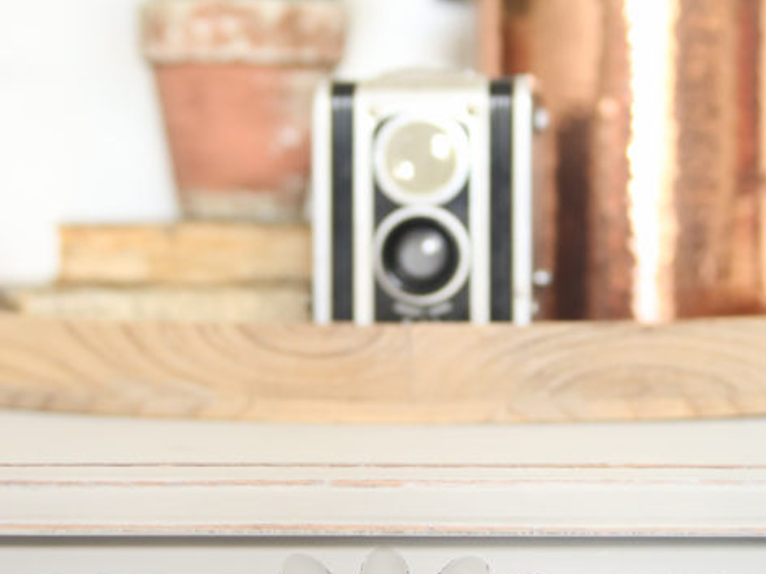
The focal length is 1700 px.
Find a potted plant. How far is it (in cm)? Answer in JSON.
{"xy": [651, 38], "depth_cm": 77.9}
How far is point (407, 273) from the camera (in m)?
0.755
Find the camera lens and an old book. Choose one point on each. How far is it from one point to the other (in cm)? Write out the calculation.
Camera lens: pixel (422, 158), depth ≈ 75.6 cm
Old book: pixel (186, 254), depth ≈ 82.2 cm
Offset across the image ≈ 12.4 cm
Depth offset = 82.2 − 75.6 = 6.6 cm
Distance = √(offset across the image² + depth offset²) = √(12.4² + 6.6²) = 14.0 cm
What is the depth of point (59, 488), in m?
0.590
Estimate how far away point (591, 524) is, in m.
0.584
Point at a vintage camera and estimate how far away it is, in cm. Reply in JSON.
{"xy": [423, 199], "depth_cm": 75.2}
